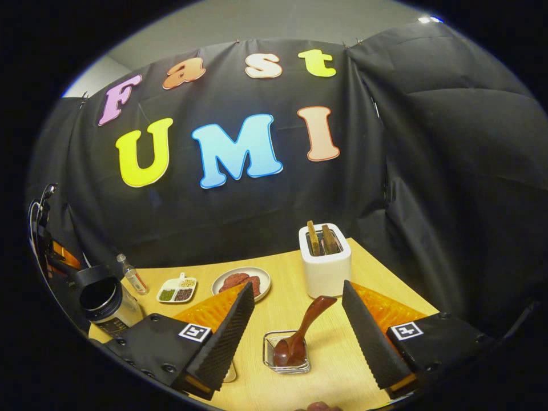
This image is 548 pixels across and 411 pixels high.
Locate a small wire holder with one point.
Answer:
(297,369)

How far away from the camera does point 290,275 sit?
22.30 inches

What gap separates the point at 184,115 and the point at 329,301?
911 millimetres

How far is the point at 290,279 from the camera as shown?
542mm

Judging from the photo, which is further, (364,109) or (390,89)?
(364,109)

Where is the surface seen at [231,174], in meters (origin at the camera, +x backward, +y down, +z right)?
(-0.754, -0.146, -0.182)

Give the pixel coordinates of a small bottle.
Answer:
(133, 277)

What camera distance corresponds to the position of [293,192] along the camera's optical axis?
812mm

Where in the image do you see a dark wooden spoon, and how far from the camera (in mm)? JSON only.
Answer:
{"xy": [301, 331], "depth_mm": 225}

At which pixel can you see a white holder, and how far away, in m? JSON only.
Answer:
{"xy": [324, 268], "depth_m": 0.393}

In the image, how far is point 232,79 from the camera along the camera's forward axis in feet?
2.189

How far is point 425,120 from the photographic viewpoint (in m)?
0.493

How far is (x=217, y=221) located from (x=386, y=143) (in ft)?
3.123

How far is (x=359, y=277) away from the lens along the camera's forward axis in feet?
1.543

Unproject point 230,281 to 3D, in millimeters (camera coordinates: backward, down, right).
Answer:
(-559, 285, -154)

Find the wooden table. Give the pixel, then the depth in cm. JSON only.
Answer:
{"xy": [279, 311], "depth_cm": 40.7}

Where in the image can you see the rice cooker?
(102,302)

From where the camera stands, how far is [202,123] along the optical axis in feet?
2.267

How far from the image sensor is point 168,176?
2.312 feet

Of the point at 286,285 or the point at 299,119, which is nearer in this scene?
the point at 286,285

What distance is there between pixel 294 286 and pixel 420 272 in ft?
2.007

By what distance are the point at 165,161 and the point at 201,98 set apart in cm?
36.6
